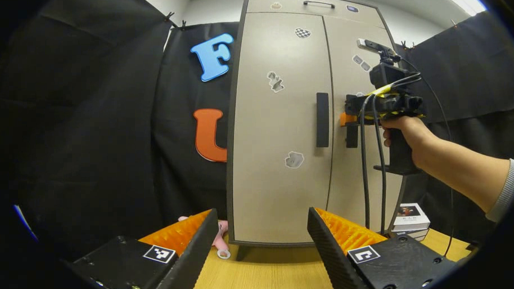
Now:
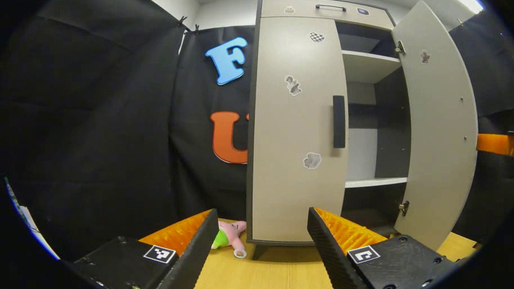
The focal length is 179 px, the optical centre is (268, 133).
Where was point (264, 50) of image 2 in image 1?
[247, 46]
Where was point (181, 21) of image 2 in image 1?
[168, 16]
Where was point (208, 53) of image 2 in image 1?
[193, 49]
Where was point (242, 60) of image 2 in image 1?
[227, 56]
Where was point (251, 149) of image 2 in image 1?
[231, 147]
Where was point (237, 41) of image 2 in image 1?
[223, 37]
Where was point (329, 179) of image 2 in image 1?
[312, 179]
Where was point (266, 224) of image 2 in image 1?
[248, 224]
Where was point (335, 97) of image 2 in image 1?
[319, 94]
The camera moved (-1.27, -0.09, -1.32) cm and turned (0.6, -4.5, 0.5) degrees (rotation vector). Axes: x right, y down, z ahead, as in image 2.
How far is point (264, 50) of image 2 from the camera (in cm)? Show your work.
Match in image 1: (247, 46)
Lens distortion: too large to triangulate
Depth by eye ≈ 43.3 cm
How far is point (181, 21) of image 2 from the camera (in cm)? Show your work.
Match in image 1: (168, 16)
Lens distortion: too large to triangulate
Depth by eye ≈ 76.4 cm
